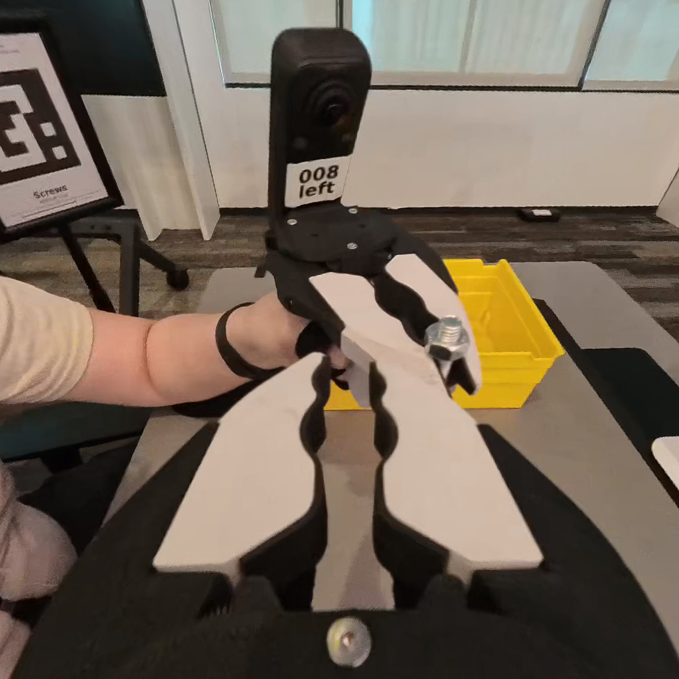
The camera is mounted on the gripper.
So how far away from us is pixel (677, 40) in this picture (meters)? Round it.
It's 2.46 meters away.

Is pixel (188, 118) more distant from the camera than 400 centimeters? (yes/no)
no

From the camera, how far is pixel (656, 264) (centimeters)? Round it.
Depth: 233 centimeters.

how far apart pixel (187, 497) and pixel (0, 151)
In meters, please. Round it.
The distance is about 0.92 meters.

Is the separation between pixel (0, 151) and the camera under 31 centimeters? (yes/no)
no

